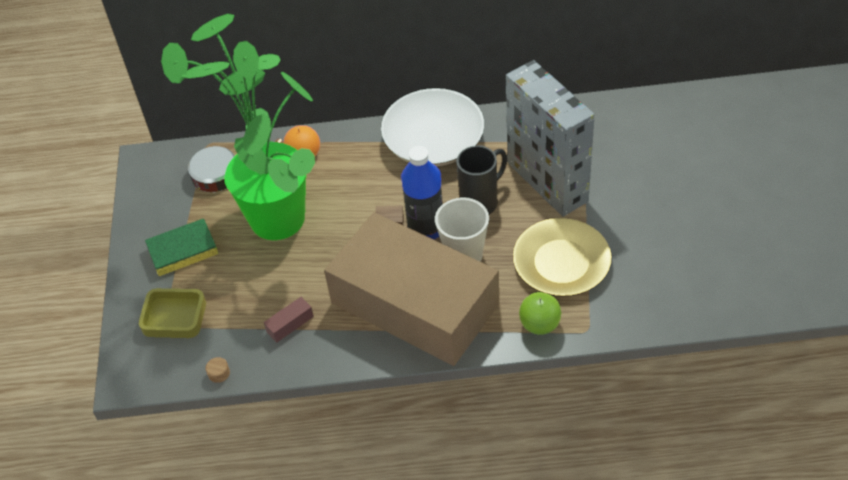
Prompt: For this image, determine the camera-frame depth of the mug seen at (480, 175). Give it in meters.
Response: I'd say 1.88 m.

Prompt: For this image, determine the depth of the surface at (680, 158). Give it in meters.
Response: I'd say 2.01 m.

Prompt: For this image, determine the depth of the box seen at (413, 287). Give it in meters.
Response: I'd say 1.77 m.

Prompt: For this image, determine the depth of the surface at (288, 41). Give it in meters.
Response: I'd say 2.27 m.

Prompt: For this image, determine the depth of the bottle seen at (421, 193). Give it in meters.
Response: I'd say 1.84 m.

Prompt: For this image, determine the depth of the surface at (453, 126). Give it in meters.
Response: I'd say 2.09 m.

